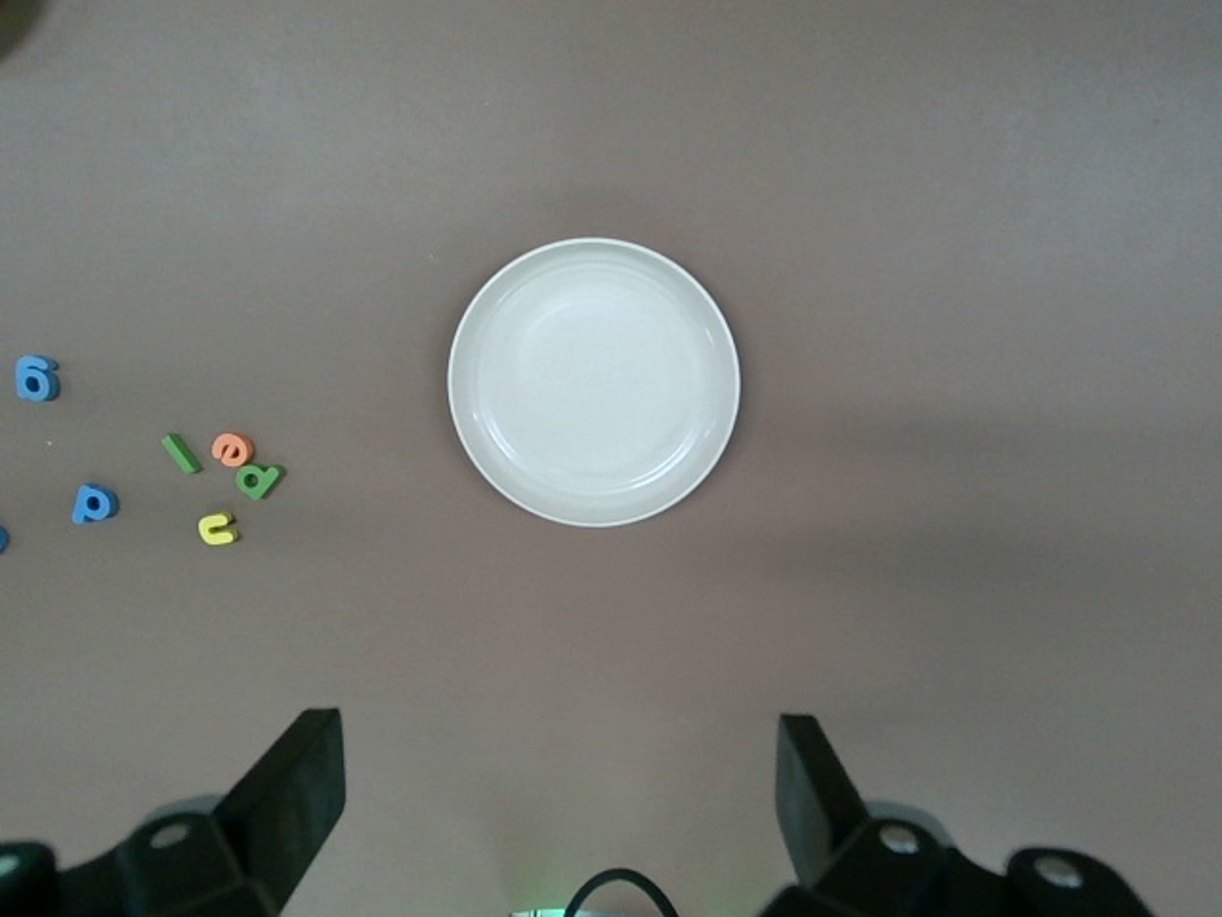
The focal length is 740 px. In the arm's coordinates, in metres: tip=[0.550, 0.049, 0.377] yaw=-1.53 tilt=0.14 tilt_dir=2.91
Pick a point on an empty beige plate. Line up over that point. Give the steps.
Empty beige plate: pixel (592, 381)
Where the gripper would land: (614, 413)
Error right in the picture ~ -0.016 m
Error up in the picture ~ 0.024 m
Picture right, in the arm's axes = (cos(yaw), sin(yaw)) = (cos(-1.53), sin(-1.53)) = (0.041, -0.999)
Picture up, in the arm's axes = (-sin(yaw), cos(yaw)) = (0.999, 0.041)
Move = error right * picture right + error up * picture up = -0.016 * (0.041, -0.999) + 0.024 * (0.999, 0.041) = (0.023, 0.017) m
Goal = tip + move = (0.550, 0.049) + (0.023, 0.017) = (0.573, 0.066) m
Distance to move = sqrt(0.023**2 + 0.017**2) = 0.029 m
Lined up before moving (within 0.02 m)? 0.029 >= 0.02, so no
